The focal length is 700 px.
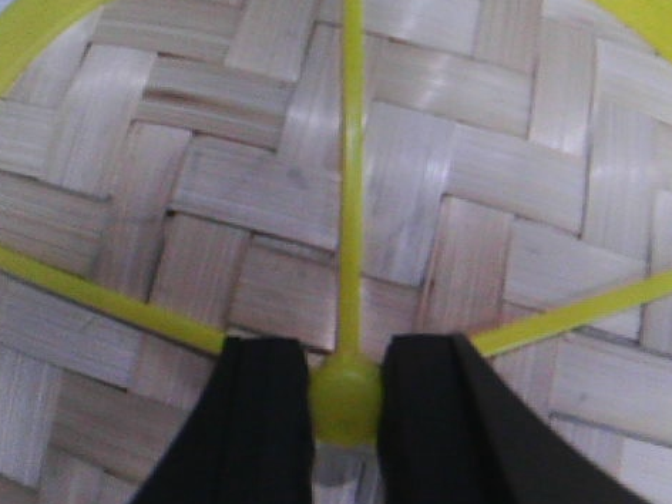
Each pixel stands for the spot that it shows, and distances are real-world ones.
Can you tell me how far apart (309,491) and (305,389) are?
0.53 inches

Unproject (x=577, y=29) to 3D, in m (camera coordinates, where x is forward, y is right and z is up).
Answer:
(0.148, 0.052, 0.048)

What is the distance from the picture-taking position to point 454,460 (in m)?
0.092

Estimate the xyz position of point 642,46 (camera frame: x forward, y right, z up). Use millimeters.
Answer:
(150, 67, 45)

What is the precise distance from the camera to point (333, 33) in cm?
14.1

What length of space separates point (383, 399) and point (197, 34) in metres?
0.083

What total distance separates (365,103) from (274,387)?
64 mm

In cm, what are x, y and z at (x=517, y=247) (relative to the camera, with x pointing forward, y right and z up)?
(13.5, 3.5, 0.1)

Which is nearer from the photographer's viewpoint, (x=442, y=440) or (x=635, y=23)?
(x=442, y=440)

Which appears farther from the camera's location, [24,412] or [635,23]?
[635,23]

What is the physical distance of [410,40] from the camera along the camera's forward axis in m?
0.142

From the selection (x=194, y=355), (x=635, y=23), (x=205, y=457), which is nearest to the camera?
(x=205, y=457)

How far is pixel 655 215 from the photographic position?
138mm

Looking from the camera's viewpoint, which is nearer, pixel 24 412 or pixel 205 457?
pixel 205 457

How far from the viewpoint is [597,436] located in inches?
5.09

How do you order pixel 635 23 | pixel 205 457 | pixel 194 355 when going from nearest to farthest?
pixel 205 457 < pixel 194 355 < pixel 635 23

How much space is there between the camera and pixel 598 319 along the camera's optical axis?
133 millimetres

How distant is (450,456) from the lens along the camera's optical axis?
9.2 centimetres

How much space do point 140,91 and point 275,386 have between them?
0.072 metres

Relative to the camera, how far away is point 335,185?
5.24 inches

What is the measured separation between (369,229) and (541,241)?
0.110ft

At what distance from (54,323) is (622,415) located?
0.104m

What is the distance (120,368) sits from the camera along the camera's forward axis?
126 mm
